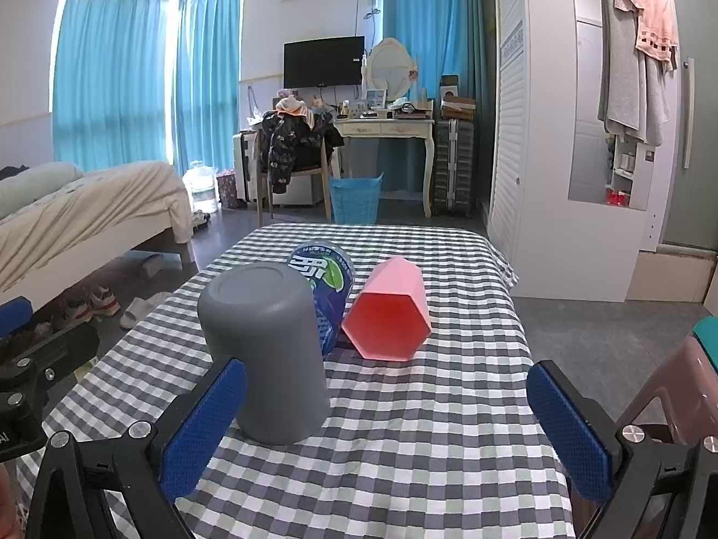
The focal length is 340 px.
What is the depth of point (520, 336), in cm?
28.8
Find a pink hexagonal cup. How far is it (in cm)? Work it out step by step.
Location: (387, 322)
Endpoints: (359, 292), (428, 334)
Apparent size = √((428 - 359)² + (334 - 292)²) = 81 px
Actual size ≈ 6.2 cm
Depth = focal length · actual size / apparent size = 340 · 6.2 / 81 = 26.0 cm
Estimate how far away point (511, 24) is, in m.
1.261
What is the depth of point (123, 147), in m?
2.365
